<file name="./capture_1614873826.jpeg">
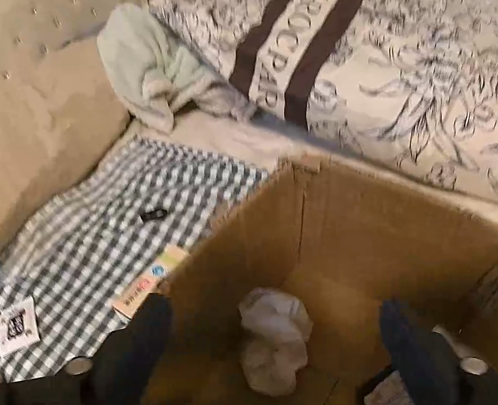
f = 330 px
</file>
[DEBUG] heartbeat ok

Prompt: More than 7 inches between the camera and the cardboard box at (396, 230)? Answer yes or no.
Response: yes

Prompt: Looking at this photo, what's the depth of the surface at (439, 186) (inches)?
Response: 18.2 inches

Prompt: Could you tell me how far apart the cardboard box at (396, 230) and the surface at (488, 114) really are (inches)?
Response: 11.4 inches

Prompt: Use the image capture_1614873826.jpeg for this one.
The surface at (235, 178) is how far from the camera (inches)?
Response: 19.3 inches

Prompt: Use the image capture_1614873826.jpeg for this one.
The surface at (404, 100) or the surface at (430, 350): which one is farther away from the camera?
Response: the surface at (404, 100)

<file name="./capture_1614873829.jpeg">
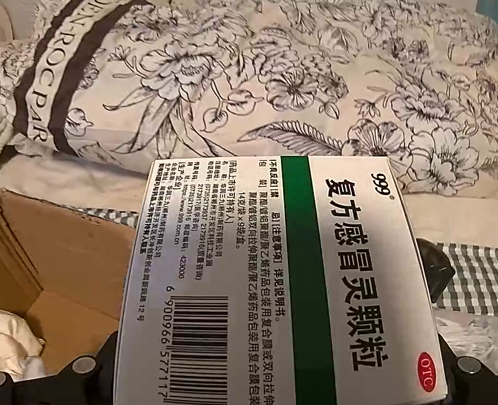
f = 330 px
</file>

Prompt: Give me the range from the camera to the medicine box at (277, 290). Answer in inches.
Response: 2.9 inches

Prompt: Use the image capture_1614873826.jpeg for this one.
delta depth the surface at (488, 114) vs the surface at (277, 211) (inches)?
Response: 3.8 inches

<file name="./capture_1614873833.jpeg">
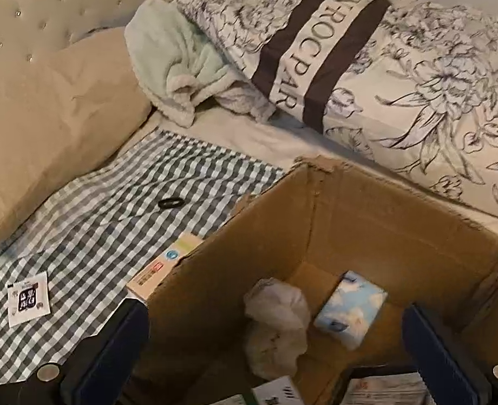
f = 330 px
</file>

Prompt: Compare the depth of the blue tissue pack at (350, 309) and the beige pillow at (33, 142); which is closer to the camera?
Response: the blue tissue pack

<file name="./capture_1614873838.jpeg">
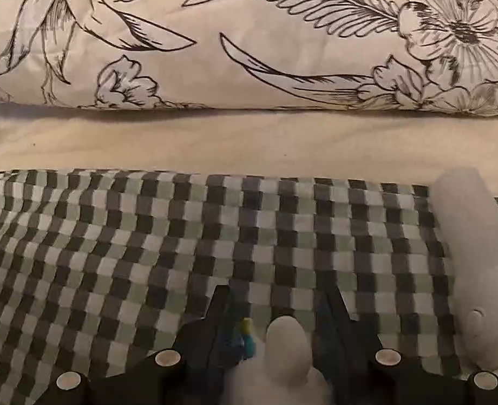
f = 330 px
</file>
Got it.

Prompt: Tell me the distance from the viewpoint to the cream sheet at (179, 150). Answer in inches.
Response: 8.5 inches

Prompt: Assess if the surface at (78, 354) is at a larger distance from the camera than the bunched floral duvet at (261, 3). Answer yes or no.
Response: no

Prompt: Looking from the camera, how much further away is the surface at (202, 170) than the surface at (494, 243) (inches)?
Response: 3.4 inches

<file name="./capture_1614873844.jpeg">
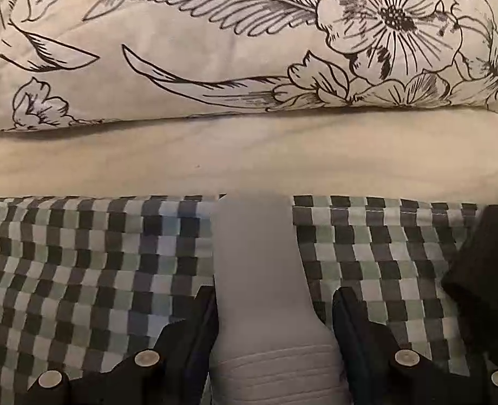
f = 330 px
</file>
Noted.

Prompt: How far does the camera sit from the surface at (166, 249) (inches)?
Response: 6.1 inches

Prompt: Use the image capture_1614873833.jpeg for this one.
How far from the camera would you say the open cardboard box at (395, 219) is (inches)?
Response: 11.0 inches

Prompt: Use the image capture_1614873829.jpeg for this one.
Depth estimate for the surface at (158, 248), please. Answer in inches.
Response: 3.3 inches

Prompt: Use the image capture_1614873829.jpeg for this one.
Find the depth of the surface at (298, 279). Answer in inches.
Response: 3.0 inches

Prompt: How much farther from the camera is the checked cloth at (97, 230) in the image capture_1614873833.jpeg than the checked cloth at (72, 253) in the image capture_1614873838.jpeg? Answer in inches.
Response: 10.2 inches

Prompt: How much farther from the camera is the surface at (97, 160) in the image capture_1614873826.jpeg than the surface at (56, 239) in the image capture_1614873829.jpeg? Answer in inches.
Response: 10.9 inches

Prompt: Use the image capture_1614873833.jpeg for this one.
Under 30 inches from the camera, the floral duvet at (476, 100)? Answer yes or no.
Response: yes

